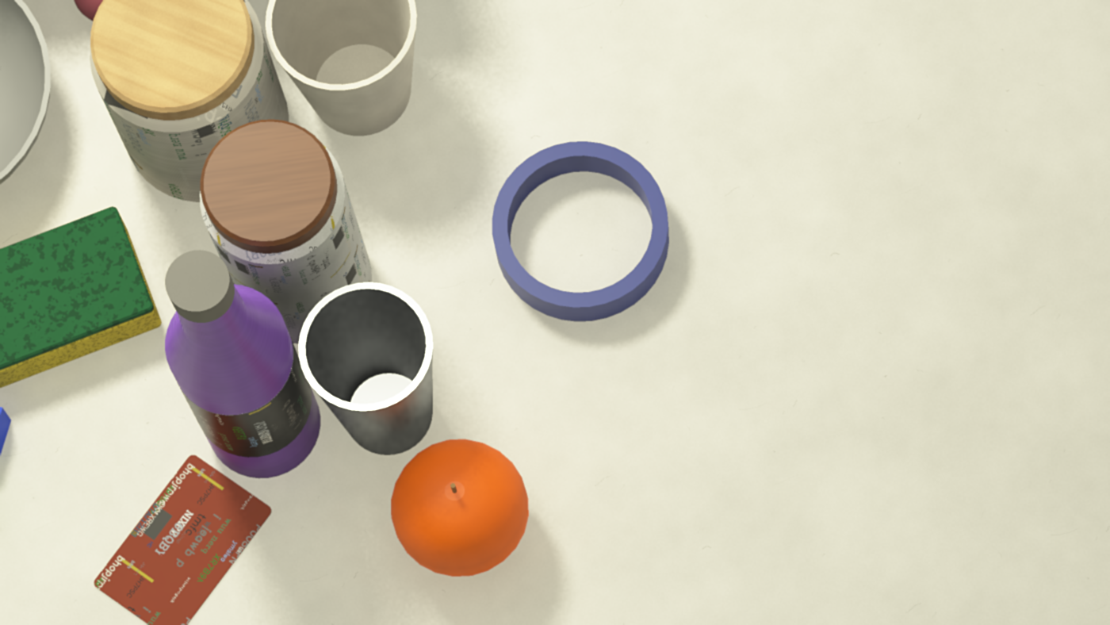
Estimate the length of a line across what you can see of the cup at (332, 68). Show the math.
Actual size ≈ 6.9 cm
Endpoints: (284, 68), (412, 68)
Size in pixels = 412 − 284 = 128 px
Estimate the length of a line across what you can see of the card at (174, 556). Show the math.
Actual size ≈ 8.6 cm
Endpoints: (132, 613), (232, 480)
Size in pixels = √((232 − 132)² + (613 − 480)²) = 166 px
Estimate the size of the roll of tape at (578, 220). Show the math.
Actual size ≈ 9.6 cm
Endpoints: (562, 143), (600, 319)
Size in pixels = √((600 − 562)² + (319 − 143)²) = 180 px
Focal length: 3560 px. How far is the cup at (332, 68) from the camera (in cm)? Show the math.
Depth = focal length × actual size / size in pixels = 3560 × 6.9 / 128 = 191.9 cm
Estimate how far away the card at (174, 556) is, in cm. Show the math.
Depth = focal length × actual size / size in pixels = 3560 × 8.6 / 166 = 184.4 cm
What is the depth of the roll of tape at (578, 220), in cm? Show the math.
Depth = focal length × actual size / size in pixels = 3560 × 9.6 / 180 = 189.9 cm
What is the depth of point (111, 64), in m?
1.792
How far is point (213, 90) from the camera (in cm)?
178.4
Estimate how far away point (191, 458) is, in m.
1.858
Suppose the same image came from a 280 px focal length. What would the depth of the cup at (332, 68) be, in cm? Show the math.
Depth = focal length × actual size / size in pixels = 280 × 6.9 / 128 = 15.1 cm
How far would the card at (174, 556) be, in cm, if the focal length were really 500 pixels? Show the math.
Depth = focal length × actual size / size in pixels = 500 × 8.6 / 166 = 25.9 cm
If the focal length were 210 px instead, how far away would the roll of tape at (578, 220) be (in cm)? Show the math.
Depth = focal length × actual size / size in pixels = 210 × 9.6 / 180 = 11.2 cm
